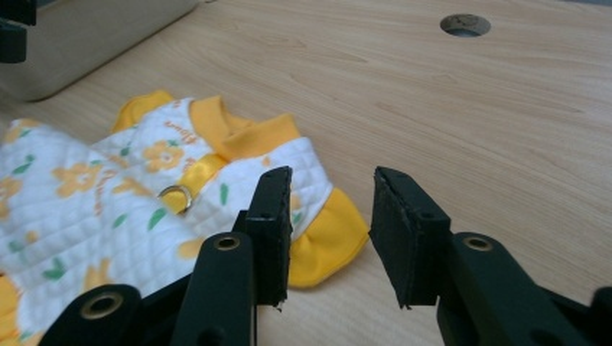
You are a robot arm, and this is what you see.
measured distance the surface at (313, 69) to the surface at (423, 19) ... 14 cm
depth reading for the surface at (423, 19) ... 34 cm
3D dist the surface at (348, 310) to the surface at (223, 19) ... 37 cm
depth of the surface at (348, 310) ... 16 cm
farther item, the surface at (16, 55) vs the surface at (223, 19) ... The surface at (223, 19)
